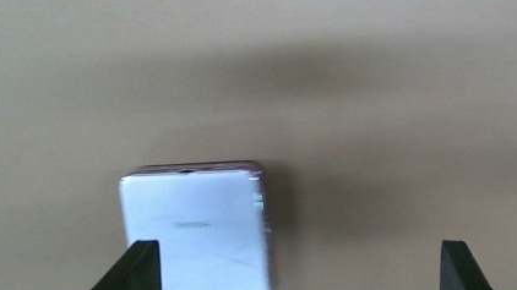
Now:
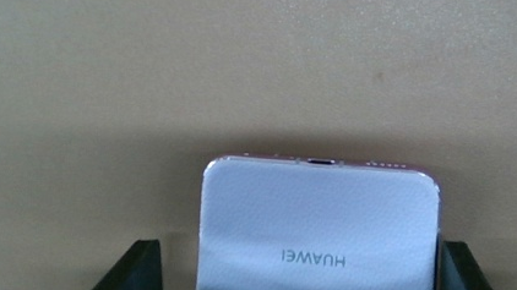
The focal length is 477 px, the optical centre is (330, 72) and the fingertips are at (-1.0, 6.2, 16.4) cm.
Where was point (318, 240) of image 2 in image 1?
[192, 215]
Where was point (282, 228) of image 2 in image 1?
[170, 211]
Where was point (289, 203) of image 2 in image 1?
[172, 197]
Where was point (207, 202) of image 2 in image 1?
[126, 202]
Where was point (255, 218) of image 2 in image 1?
[154, 207]
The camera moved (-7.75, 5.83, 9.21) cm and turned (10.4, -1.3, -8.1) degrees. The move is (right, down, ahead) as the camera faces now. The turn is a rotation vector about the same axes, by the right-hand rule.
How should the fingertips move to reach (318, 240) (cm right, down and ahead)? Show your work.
In image 1: (192, 215)
Lens distortion: small
Without the rotation = (192, 215) rotated by (-10.4, 1.3, 8.1) degrees = (168, 292)
Disparity in x = 168 − 318 = -150 px
Pixels from centre = 168 − 330 = -162 px
Depth = (focal length × move right − pixels from centre × move ahead) ÷ disparity = (477 × (-7.75) − (-162) × 9.21) ÷ (-150) = (-3696.75 − (-1492.02)) ÷ (-150) = -2204.73 ÷ (-150) = 14.7 cm
Right of the camera = (x − centre x) × depth ÷ focal length = (318 − 330) × 14.7 ÷ 477 = -0.4 cm
Down from the camera = (y − centre y) × depth ÷ focal length = (240 − 72) × 14.7 ÷ 477 = 5.2 cm
From the fingertips = (right, down, depth) − fingertips = (-0.4, 5.2, 14.7) − (-1.0, 6.2, 16.4) = (0.6, -1.0, -1.7) cm
Between the fingers? maybe
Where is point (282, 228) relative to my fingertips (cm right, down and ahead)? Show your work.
In image 1: (170, 211)
Lens distortion: small
Without the rotation = (170, 211) rotated by (-10.4, 1.3, 8.1) degrees = (146, 284)
Disparity in x = 146 − 282 = -136 px
Pixels from centre = 146 − 330 = -184 px
Depth = (focal length × move right − pixels from centre × move ahead) ÷ disparity = (477 × (-7.75) − (-184) × 9.21) ÷ (-136) = (-3696.75 − (-1694.64)) ÷ (-136) = -2002.11 ÷ (-136) = 14.7 cm
Right of the camera = (x − centre x) × depth ÷ focal length = (282 − 330) × 14.7 ÷ 477 = -1.5 cm
Down from the camera = (y − centre y) × depth ÷ focal length = (228 − 72) × 14.7 ÷ 477 = 4.8 cm
From the fingertips = (right, down, depth) − fingertips = (-1.5, 4.8, 14.7) − (-1.0, 6.2, 16.4) = (-0.5, -1.4, -1.7) cm
Between the fingers? maybe
